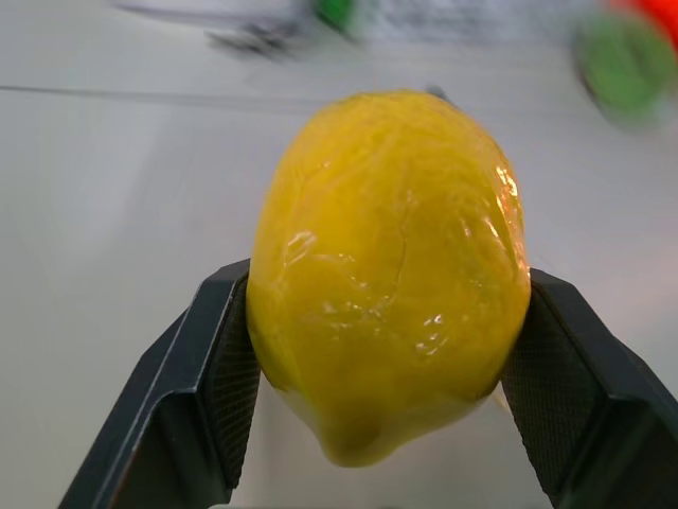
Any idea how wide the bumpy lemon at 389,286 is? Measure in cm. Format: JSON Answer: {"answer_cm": 4.7}
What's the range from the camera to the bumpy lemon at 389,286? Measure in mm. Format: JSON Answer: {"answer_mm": 63}
